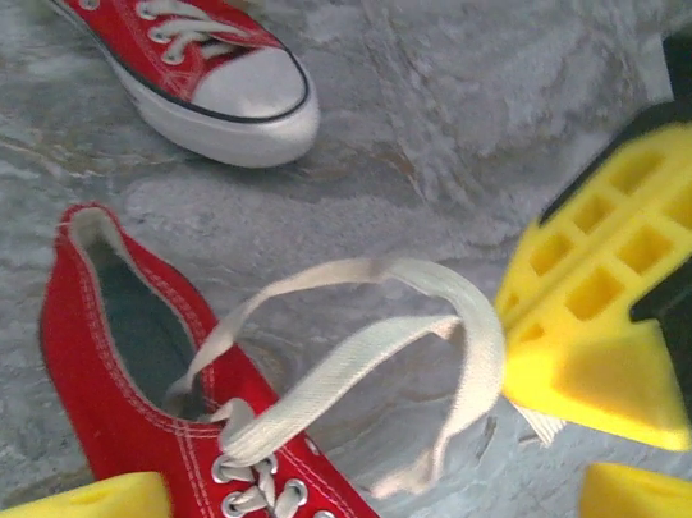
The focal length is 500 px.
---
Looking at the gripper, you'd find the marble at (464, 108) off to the right in this shot.
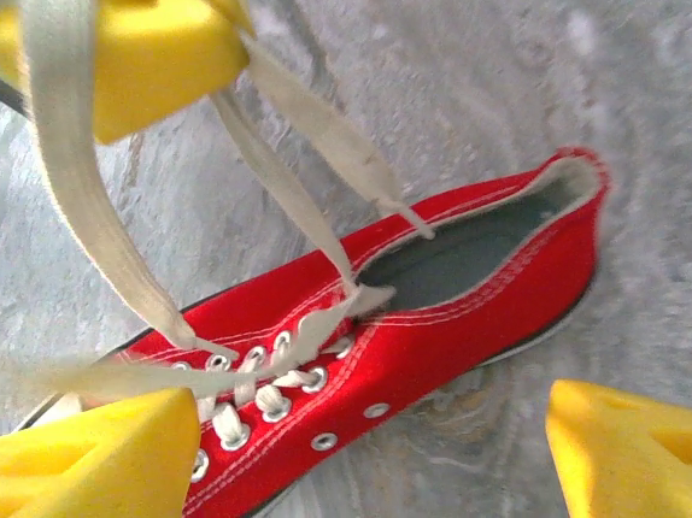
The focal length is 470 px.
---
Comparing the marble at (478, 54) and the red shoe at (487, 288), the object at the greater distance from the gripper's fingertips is the marble.
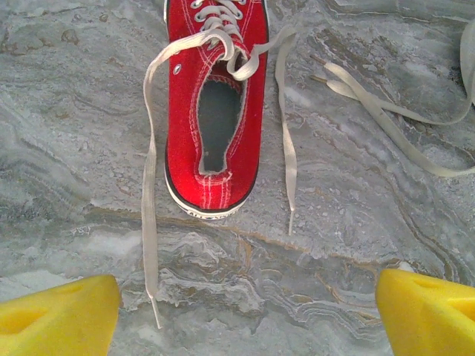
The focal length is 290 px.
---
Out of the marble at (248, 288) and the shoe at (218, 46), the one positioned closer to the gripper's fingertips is the marble.
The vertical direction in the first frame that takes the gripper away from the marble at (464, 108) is down.
